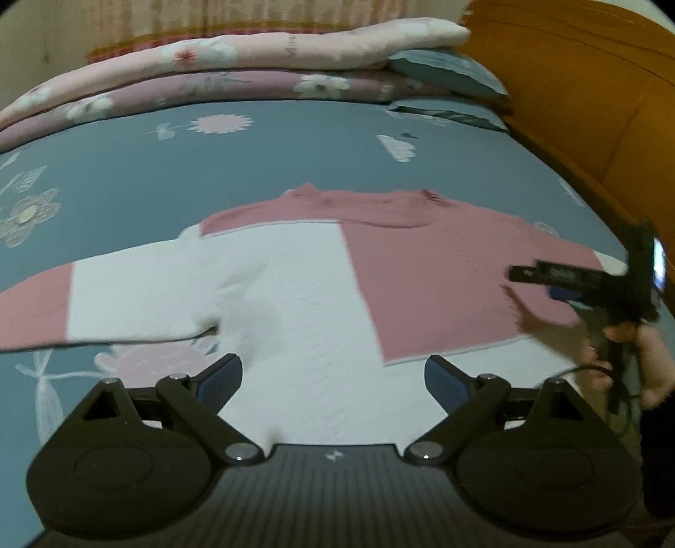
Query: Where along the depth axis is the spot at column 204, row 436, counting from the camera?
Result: roughly 6.7 centimeters
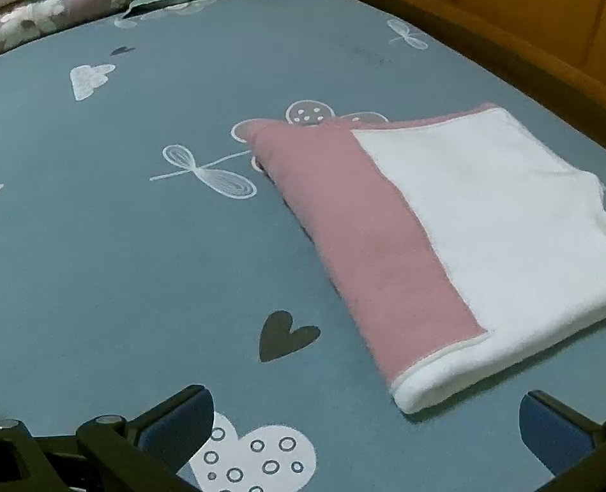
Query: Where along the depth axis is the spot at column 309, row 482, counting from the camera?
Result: roughly 23.3 centimeters
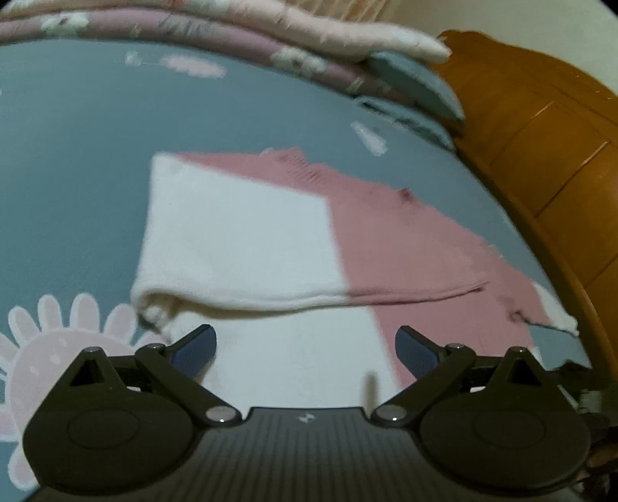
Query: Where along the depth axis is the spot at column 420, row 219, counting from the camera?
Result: roughly 38.7 centimeters
